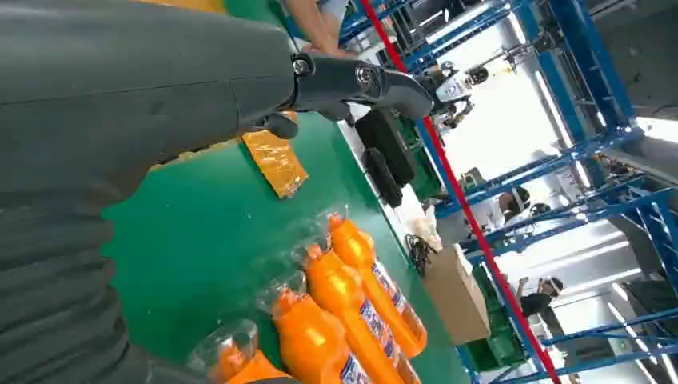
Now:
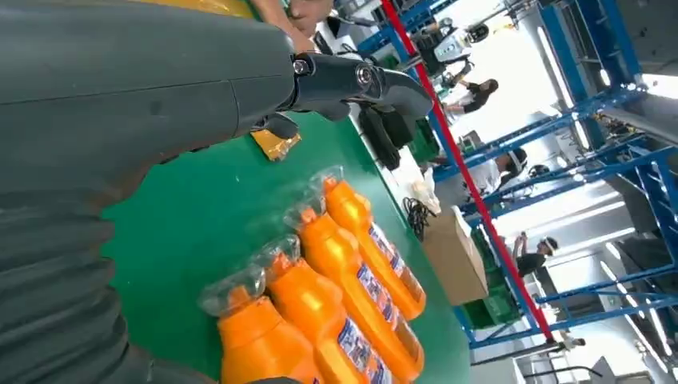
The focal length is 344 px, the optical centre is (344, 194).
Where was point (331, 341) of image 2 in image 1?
[334, 376]
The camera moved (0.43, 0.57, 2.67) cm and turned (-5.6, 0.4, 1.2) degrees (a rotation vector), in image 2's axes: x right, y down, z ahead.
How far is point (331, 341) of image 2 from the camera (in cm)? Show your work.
Same point in image 1: (334, 376)
Lens distortion: small
Corrected for the turn = (334, 376) rotated by (5.6, -0.4, -1.2) degrees = (335, 335)
Disparity in y = 335 - 341 = -6 px, too small to triangulate
Estimated depth: about 35.4 cm
